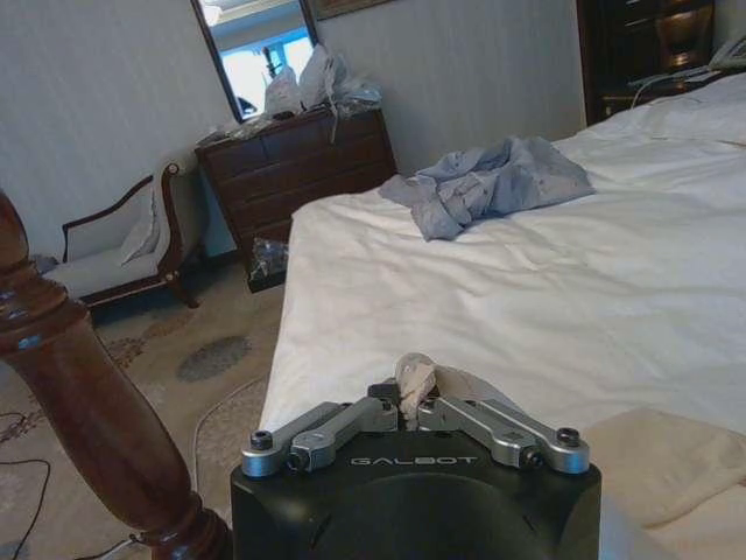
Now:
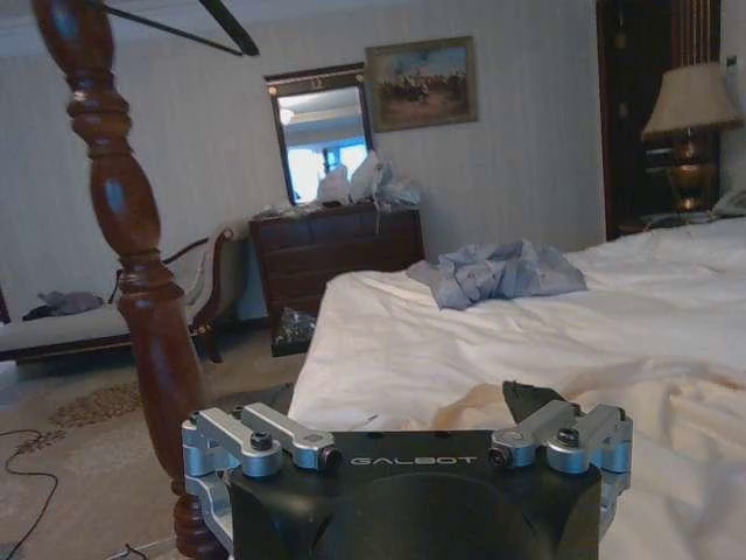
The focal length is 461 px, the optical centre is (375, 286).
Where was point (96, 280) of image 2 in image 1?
[43, 242]
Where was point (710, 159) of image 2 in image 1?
[706, 2]
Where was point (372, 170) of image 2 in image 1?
[322, 69]
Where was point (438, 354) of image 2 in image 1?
[438, 315]
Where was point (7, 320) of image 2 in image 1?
out of view
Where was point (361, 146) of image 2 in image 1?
[306, 40]
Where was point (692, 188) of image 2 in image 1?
[685, 40]
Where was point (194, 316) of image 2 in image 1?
[156, 265]
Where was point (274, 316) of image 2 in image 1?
[244, 249]
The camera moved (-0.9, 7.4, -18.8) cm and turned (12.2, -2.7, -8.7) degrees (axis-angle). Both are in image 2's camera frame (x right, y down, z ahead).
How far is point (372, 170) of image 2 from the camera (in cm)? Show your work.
Match in image 1: (322, 69)
Lens distortion: small
With the camera's turn undone = (322, 69) rotated by (-12.2, 2.7, 8.7) degrees = (371, 176)
Disparity in y = 176 − 170 = 6 px, too small to triangulate
Depth by eye ≈ 317.2 cm
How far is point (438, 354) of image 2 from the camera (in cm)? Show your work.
Match in image 1: (438, 315)
Lens distortion: small
With the camera's turn undone = (438, 315) rotated by (-12.2, 2.7, 8.7) degrees = (450, 428)
Disparity in y = 428 − 354 = 74 px
Pixels from centre = 428 − 286 = 142 px
Depth = (focal length × move down − pixels from centre × move ahead) ÷ disparity = (461 × 7.4 − 142 × (-18.8)) ÷ 74 = (3411.4 − (-2669.6)) ÷ 74 = 6081 ÷ 74 = 82.2 cm
